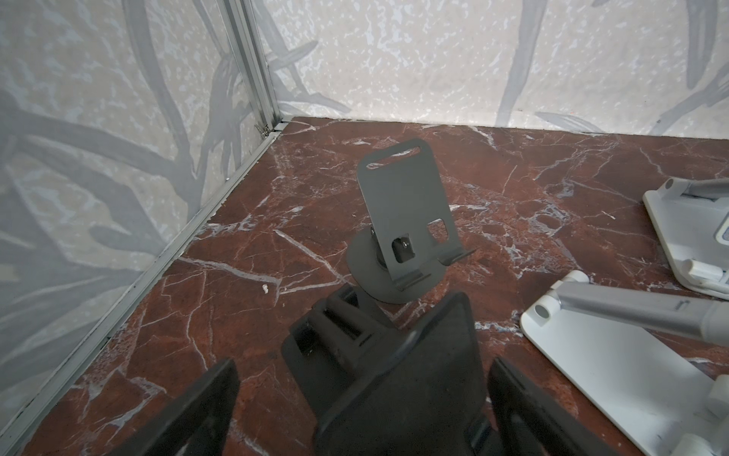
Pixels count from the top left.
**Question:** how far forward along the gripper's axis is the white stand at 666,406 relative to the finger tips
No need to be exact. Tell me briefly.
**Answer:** Around 0.02 meters forward.

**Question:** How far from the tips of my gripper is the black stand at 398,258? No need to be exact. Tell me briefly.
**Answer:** 0.09 meters away.

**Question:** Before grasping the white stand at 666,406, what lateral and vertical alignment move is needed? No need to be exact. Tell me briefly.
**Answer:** I'd say 0.17 meters right and 0.06 meters down.

